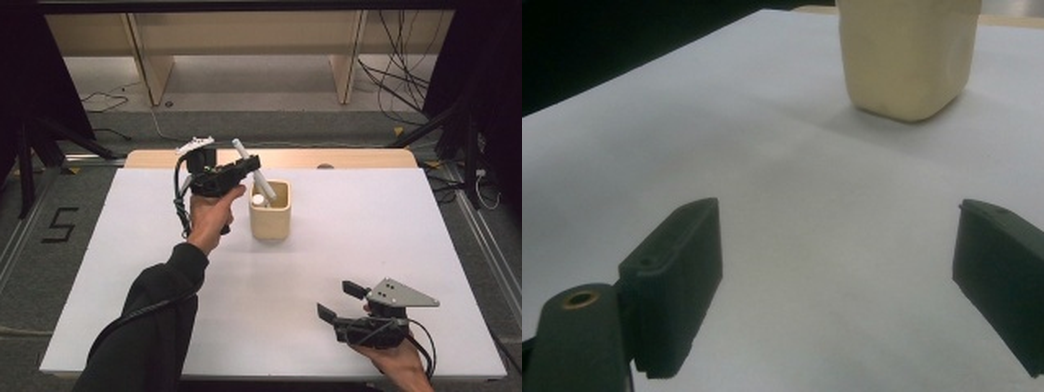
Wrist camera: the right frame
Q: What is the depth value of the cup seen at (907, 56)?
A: 23.5 cm
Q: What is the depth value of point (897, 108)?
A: 26.8 cm
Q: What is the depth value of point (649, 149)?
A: 33.4 cm
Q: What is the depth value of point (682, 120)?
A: 36.6 cm
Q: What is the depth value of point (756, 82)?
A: 40.0 cm
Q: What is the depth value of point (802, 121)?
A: 31.4 cm
